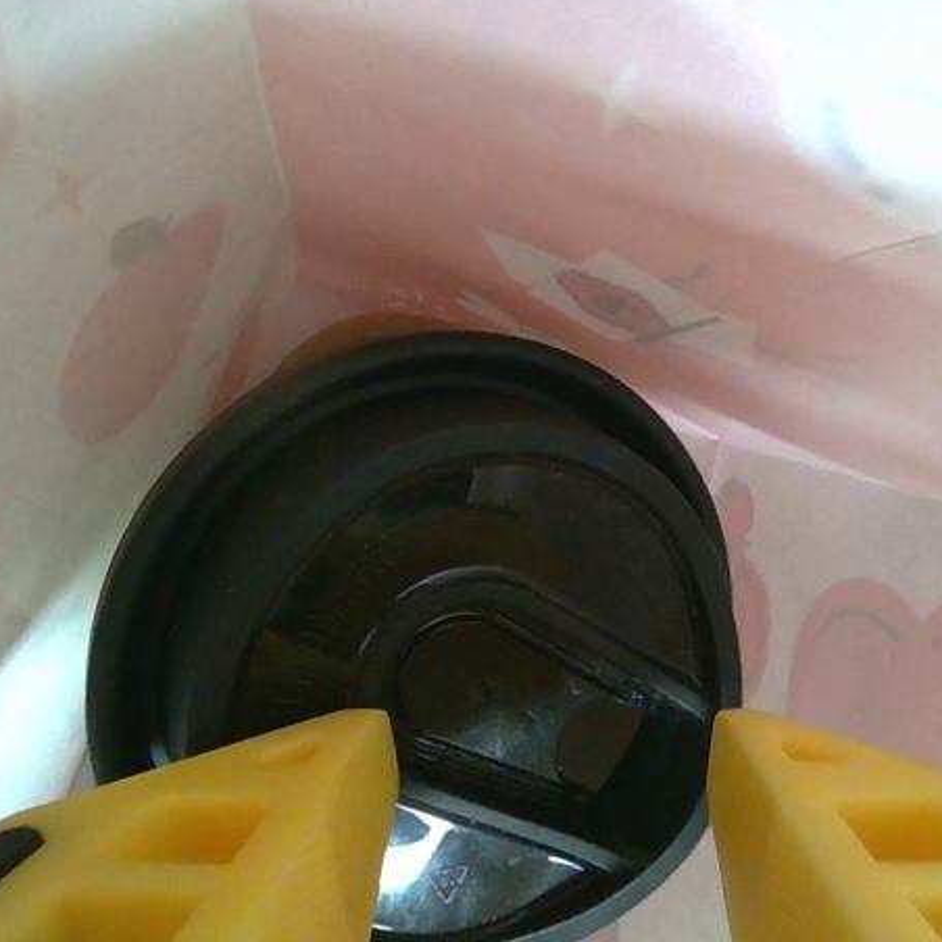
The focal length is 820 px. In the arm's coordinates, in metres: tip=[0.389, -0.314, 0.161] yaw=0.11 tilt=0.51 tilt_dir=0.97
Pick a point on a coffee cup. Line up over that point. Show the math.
Coffee cup: at (413, 609)
Where the gripper would land: (509, 699)
Error right in the picture ≈ -0.012 m
Error up in the picture ≈ 0.014 m
Picture right, in the arm's axes = (cos(yaw), sin(yaw)) = (cos(0.11), sin(0.11)) = (0.994, 0.110)
Picture up, in the arm's axes = (-sin(yaw), cos(yaw)) = (-0.110, 0.994)
Move = error right · picture right + error up · picture up = -0.012 · (0.994, 0.110) + 0.014 · (-0.110, 0.994) = (-0.013, 0.013) m
Goal = tip + move = (0.389, -0.314) + (-0.013, 0.013) = (0.376, -0.301) m
Distance to move = √((-0.013)² + 0.013²) = 0.018 m
Lined up before the move (within 0.02 m)? 0.018 < 0.02, so yes
